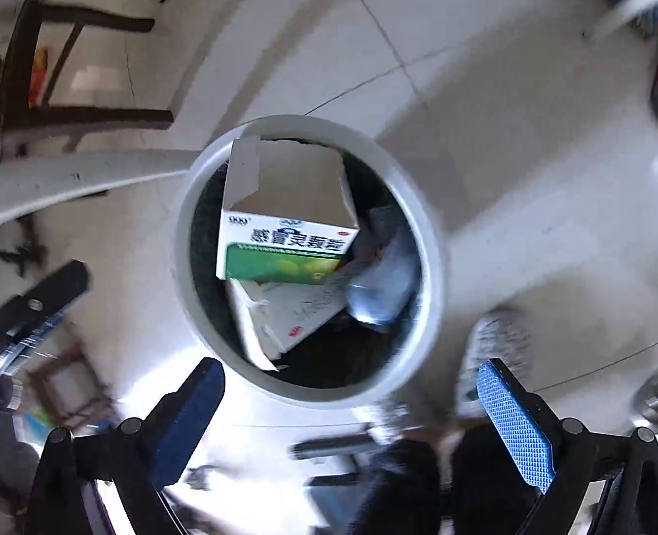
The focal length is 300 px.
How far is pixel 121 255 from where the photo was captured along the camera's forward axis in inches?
29.32

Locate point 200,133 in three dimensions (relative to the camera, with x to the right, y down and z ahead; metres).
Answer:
(-0.262, -0.267, 0.531)

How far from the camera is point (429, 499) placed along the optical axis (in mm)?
310

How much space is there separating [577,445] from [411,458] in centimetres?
41.3

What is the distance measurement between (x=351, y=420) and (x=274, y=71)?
686 mm

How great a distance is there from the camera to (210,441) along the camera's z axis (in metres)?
0.842

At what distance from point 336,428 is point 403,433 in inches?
8.64

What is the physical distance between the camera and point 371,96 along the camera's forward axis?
40.0cm

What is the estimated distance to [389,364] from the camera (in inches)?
8.41

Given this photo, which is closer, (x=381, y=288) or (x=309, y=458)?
(x=381, y=288)

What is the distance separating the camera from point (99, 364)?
1097mm

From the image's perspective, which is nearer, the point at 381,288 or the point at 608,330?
the point at 381,288

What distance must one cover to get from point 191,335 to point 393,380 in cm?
63.2

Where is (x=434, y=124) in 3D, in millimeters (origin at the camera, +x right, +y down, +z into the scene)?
(146, -204, 379)

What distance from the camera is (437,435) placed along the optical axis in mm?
447

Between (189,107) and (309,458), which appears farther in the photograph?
(309,458)

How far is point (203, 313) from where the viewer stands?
0.942 ft

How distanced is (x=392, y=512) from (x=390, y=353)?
257 millimetres

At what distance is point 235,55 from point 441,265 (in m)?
0.553

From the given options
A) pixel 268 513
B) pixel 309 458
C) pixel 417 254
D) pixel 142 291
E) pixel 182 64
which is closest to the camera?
pixel 417 254

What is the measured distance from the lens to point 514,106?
326mm

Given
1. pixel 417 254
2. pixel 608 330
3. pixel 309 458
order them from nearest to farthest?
1. pixel 417 254
2. pixel 608 330
3. pixel 309 458

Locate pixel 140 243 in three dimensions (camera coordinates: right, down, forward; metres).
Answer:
(-0.496, -0.066, 0.689)
